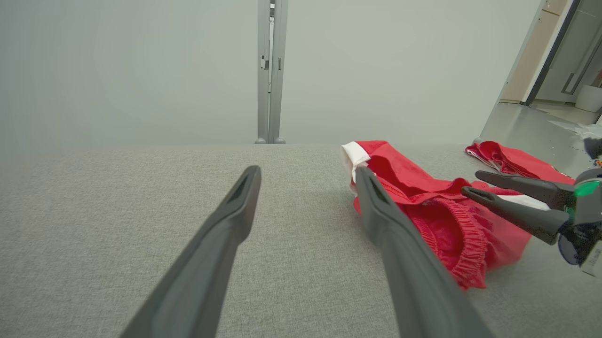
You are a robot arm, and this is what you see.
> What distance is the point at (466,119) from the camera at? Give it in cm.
~97.6 centimetres
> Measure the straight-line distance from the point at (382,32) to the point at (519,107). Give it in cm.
~421.0 centimetres
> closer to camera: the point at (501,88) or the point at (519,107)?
the point at (501,88)
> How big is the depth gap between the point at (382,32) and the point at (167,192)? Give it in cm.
~42.0 centimetres
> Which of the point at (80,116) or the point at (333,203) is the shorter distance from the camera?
the point at (333,203)
